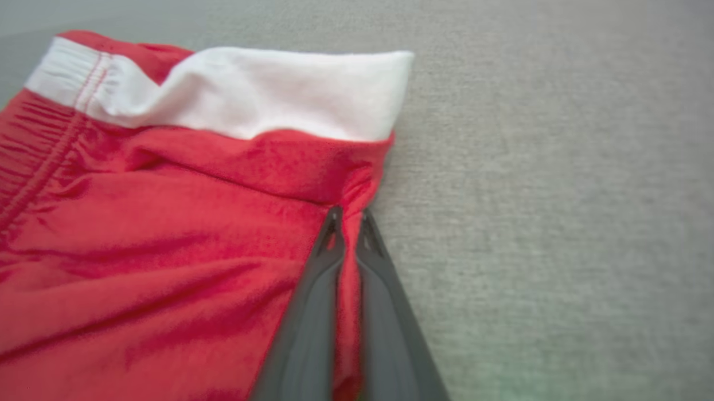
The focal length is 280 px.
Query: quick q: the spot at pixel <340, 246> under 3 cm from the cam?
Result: no
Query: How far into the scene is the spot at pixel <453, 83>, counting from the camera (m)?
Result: 0.134 m
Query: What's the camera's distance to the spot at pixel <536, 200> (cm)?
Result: 9.6 cm
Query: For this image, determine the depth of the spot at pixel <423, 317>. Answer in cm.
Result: 7.9 cm
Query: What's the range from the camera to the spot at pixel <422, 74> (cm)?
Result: 14.0 cm
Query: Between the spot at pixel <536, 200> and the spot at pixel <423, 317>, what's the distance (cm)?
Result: 5.6 cm
